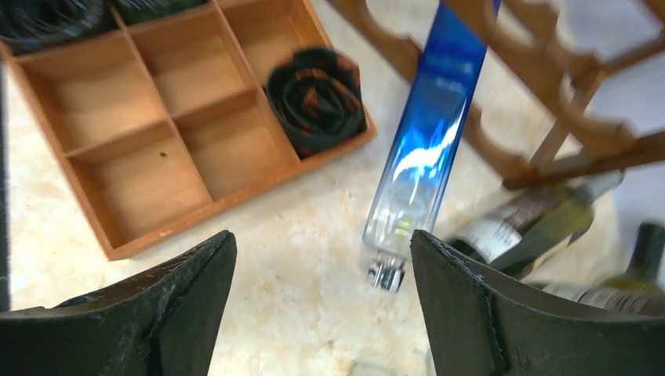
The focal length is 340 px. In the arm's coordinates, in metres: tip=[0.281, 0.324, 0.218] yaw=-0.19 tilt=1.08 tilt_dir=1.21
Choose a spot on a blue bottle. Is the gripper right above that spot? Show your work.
Blue bottle: at (419, 164)
Spot straight below the gripper: (266, 246)
Offset right in the picture: about 0.131 m
Offset up in the picture: about 0.077 m
Picture right, in the arm's axes = (cos(yaw), sin(yaw)) = (cos(-0.19), sin(-0.19)) = (0.982, -0.189)
Picture up, in the arm's axes = (-sin(yaw), cos(yaw)) = (0.189, 0.982)
Move = offset right * picture right + offset up * picture up = 0.131 * (0.982, -0.189) + 0.077 * (0.189, 0.982) = (0.143, 0.051) m
Target = tip + move = (0.281, 0.324) + (0.143, 0.051) = (0.424, 0.375) m
Distance to move = sqrt(0.143^2 + 0.051^2) = 0.152 m
Lined up (within 0.02 m)? 0.152 >= 0.02, so no
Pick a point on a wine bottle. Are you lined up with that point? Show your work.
Wine bottle: at (546, 217)
Spot straight below the gripper: (266, 246)
Offset right in the picture: about 0.281 m
Offset up in the picture: about 0.032 m
Picture right, in the arm's axes = (cos(yaw), sin(yaw)) = (cos(-0.19), sin(-0.19)) = (0.982, -0.189)
Picture up, in the arm's axes = (-sin(yaw), cos(yaw)) = (0.189, 0.982)
Move = offset right * picture right + offset up * picture up = 0.281 * (0.982, -0.189) + 0.032 * (0.189, 0.982) = (0.282, -0.022) m
Target = tip + move = (0.281, 0.324) + (0.282, -0.022) = (0.563, 0.302) m
Distance to move = sqrt(0.282^2 + (-0.022)^2) = 0.283 m
Lined up (within 0.02 m)? 0.283 >= 0.02, so no
